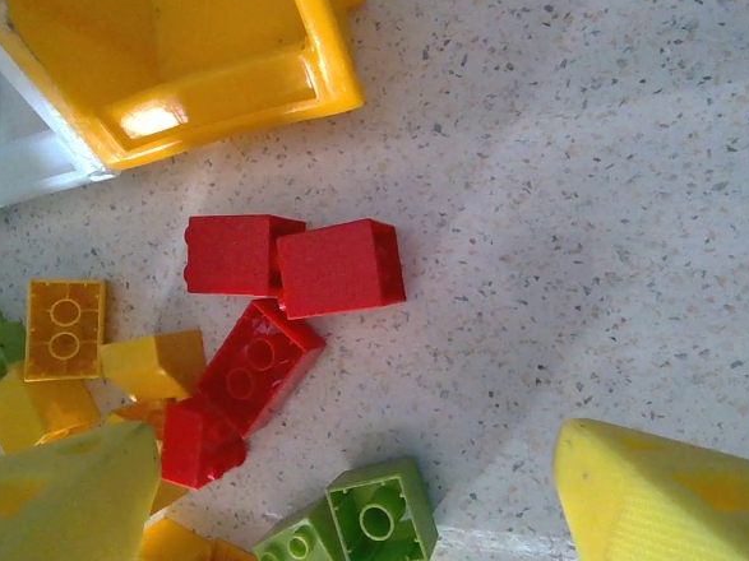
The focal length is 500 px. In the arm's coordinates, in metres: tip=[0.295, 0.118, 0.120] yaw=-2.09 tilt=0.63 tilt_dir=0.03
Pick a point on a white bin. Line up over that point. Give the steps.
White bin: pixel (1, 179)
Spot straight below the gripper: (454, 365)
Offset right in the picture ≈ -0.206 m
Offset up in the picture ≈ 0.085 m
Picture right, in the arm's axes = (cos(yaw), sin(yaw)) = (cos(-2.09), sin(-2.09)) = (-0.496, -0.868)
Picture up, in the arm's axes = (-sin(yaw), cos(yaw)) = (0.868, -0.496)
Move = offset right · picture right + offset up · picture up = -0.206 · (-0.496, -0.868) + 0.085 · (0.868, -0.496) = (0.176, 0.137) m
Goal = tip + move = (0.295, 0.118) + (0.176, 0.137) = (0.471, 0.255) m
Distance to move = √(0.176² + 0.137²) = 0.223 m
Lined up before moving (within 0.02 m)? 0.223 ≥ 0.02, so no
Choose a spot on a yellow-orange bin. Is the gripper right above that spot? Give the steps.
Yellow-orange bin: pixel (308, 77)
Spot straight below the gripper: (454, 365)
Offset right in the picture ≈ -0.042 m
Offset up in the picture ≈ 0.105 m
Picture right, in the arm's axes = (cos(yaw), sin(yaw)) = (cos(-2.09), sin(-2.09)) = (-0.496, -0.868)
Picture up, in the arm's axes = (-sin(yaw), cos(yaw)) = (0.868, -0.496)
Move = offset right · picture right + offset up · picture up = -0.042 · (-0.496, -0.868) + 0.105 · (0.868, -0.496) = (0.112, -0.016) m
Goal = tip + move = (0.295, 0.118) + (0.112, -0.016) = (0.407, 0.102) m
Distance to move = √(0.112² + (-0.016)²) = 0.113 m
Lined up (within 0.02 m)? 0.113 ≥ 0.02, so no
